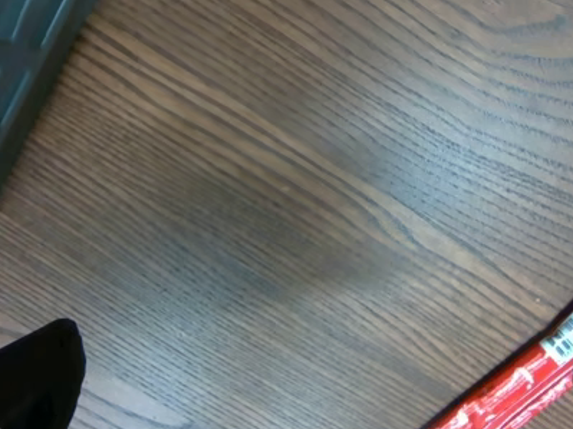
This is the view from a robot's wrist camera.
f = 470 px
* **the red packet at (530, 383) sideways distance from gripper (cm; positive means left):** -10.9
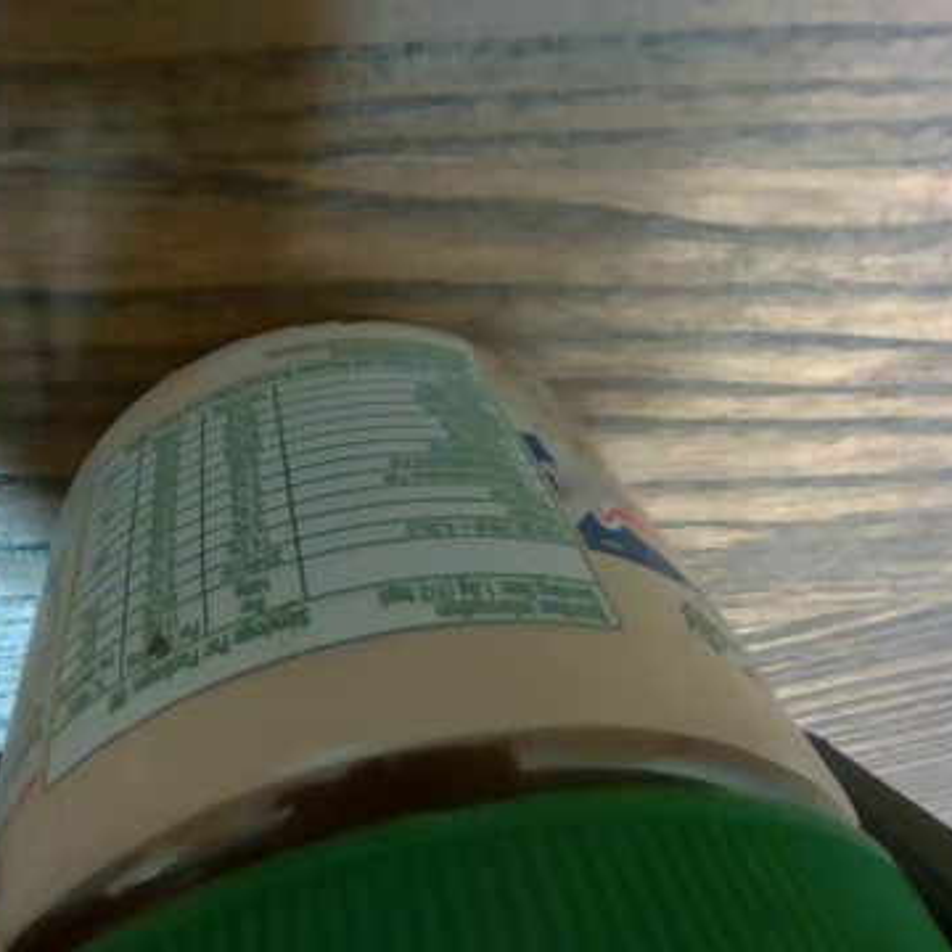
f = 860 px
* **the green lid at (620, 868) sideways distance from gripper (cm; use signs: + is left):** -1.4
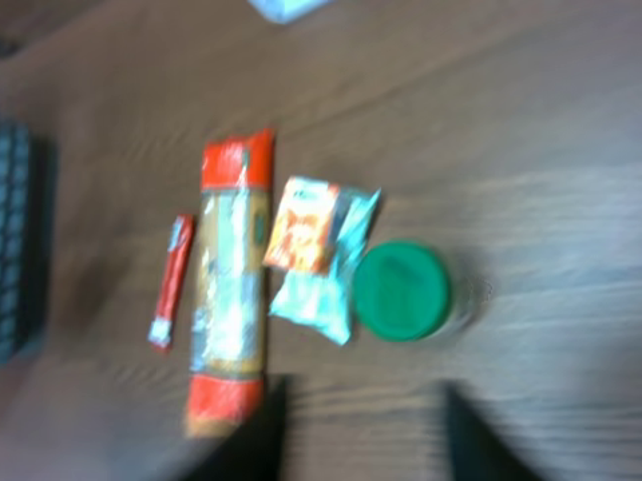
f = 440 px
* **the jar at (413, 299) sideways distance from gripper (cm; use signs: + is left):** -2.8
